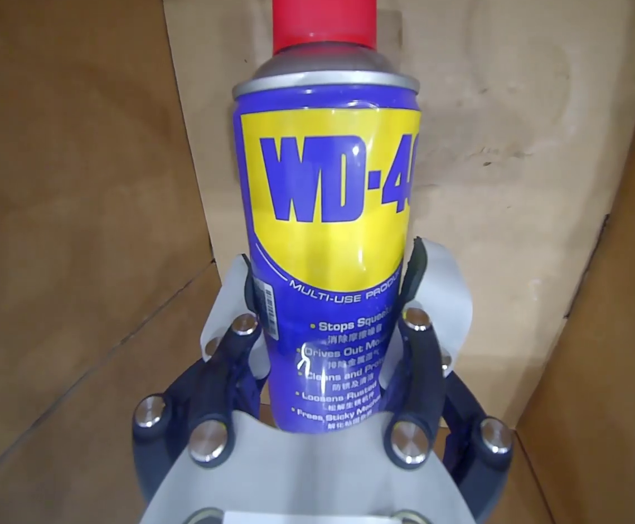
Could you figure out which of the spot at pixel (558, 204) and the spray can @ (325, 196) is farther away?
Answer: the spot at pixel (558, 204)
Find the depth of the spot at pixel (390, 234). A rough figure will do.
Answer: 0.08 meters
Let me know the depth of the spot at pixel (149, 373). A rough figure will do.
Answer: 0.12 meters
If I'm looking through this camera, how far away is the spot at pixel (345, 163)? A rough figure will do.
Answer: 0.07 meters
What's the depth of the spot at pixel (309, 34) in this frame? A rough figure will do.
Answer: 0.07 meters
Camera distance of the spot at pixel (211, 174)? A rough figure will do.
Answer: 0.14 meters
